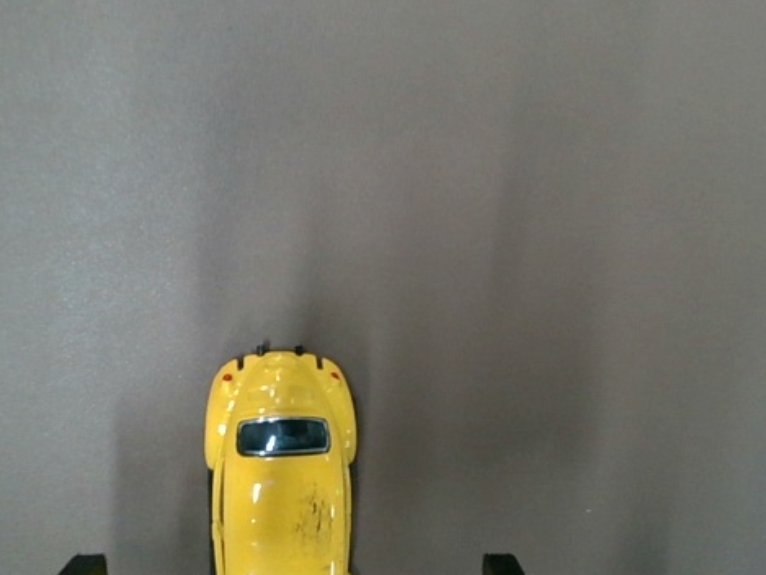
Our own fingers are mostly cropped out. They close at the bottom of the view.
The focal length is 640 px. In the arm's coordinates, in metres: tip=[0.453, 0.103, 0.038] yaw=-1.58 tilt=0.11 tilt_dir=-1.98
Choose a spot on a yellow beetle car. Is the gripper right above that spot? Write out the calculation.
Yellow beetle car: at (278, 543)
Going straight down, the gripper lands at: (296, 561)
Gap right in the picture ≈ -0.004 m
Gap up in the picture ≈ 0.005 m
Picture right, in the arm's axes = (cos(yaw), sin(yaw)) = (cos(-1.58), sin(-1.58)) = (-0.009, -1.000)
Picture up, in the arm's axes = (-sin(yaw), cos(yaw)) = (1.000, -0.009)
Move = gap right × picture right + gap up × picture up = -0.004 × (-0.009, -1.000) + 0.005 × (1.000, -0.009) = (0.005, 0.004) m
Target = tip + move = (0.453, 0.103) + (0.005, 0.004) = (0.458, 0.107) m
Length of the move = √(0.005² + 0.004²) = 0.006 m
Lined up (within 0.02 m)? 0.006 < 0.02, so yes
